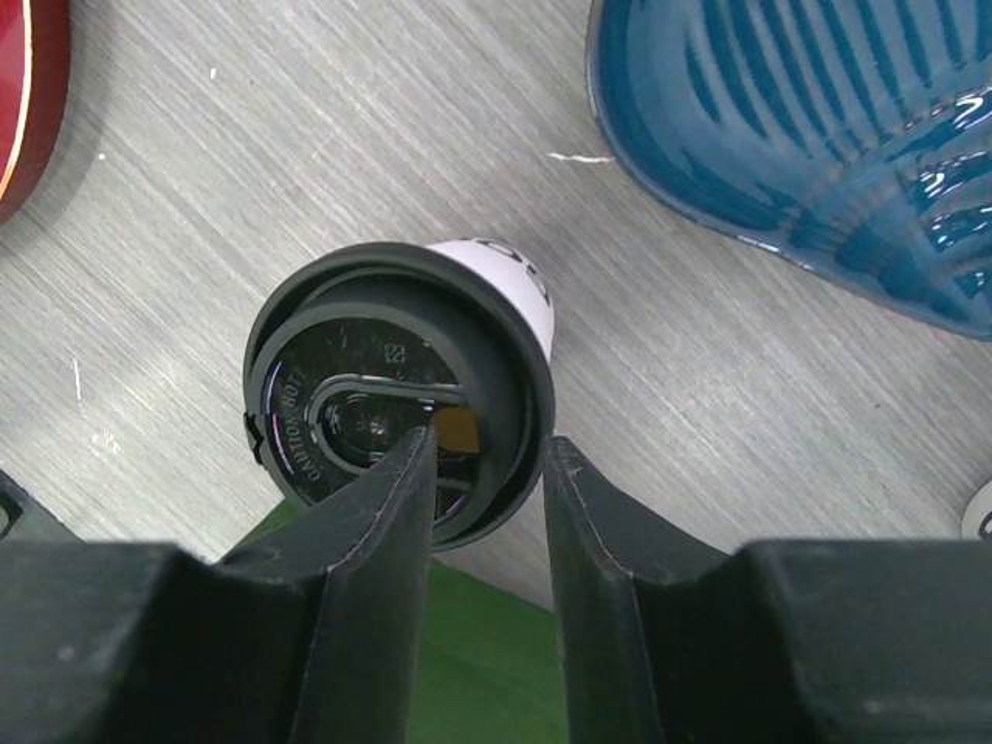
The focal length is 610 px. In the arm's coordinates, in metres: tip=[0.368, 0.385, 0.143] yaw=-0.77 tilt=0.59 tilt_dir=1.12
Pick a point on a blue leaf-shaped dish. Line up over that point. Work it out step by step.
Blue leaf-shaped dish: at (817, 130)
Spot straight below the gripper: (487, 444)
Gap right in the picture ≈ 0.090 m
Gap up in the picture ≈ 0.077 m
Picture right, in the arm's axes = (cos(yaw), sin(yaw)) = (cos(-0.77), sin(-0.77)) = (0.718, -0.696)
Picture up, in the arm's axes = (-sin(yaw), cos(yaw)) = (0.696, 0.718)
Move = gap right × picture right + gap up × picture up = 0.090 × (0.718, -0.696) + 0.077 × (0.696, 0.718) = (0.118, -0.007) m
New position = tip + move = (0.368, 0.385) + (0.118, -0.007) = (0.486, 0.378) m
Distance to move = √(0.118² + (-0.007)²) = 0.118 m
Lined up to begin with (within 0.02 m)? 0.118 ≥ 0.02, so no
